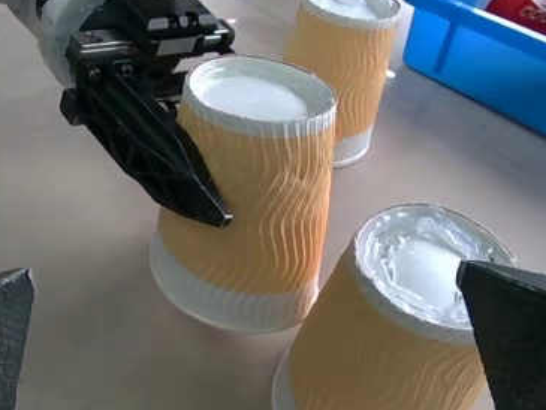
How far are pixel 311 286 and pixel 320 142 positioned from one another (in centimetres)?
6.3

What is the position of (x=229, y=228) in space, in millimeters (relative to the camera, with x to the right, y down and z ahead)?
(-16, 8, 211)

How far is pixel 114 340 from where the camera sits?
9.26 inches

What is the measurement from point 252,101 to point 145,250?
0.335 ft

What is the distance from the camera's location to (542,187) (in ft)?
1.282

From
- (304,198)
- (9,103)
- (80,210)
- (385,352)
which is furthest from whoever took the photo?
(9,103)

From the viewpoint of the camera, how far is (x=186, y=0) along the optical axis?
246mm

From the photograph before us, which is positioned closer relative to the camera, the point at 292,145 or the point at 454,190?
the point at 292,145

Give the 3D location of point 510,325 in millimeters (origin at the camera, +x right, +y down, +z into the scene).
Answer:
(34, 18, 91)

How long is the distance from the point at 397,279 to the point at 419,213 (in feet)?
0.108

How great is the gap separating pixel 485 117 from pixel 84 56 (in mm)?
319

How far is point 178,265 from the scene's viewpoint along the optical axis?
22.7 centimetres

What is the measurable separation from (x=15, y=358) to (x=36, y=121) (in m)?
0.276

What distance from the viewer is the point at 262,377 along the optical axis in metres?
0.238

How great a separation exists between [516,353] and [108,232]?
0.222 metres

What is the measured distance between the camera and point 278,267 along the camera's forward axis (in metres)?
0.222

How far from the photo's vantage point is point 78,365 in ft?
0.730

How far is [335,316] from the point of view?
195 mm

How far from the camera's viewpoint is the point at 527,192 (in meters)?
0.385

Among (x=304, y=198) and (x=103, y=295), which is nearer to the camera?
(x=304, y=198)

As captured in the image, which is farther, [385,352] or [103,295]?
[103,295]

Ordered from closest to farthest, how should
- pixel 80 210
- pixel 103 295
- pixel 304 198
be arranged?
pixel 304 198, pixel 103 295, pixel 80 210

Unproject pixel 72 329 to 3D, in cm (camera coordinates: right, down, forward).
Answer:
(-8.2, 5.1, 23.4)
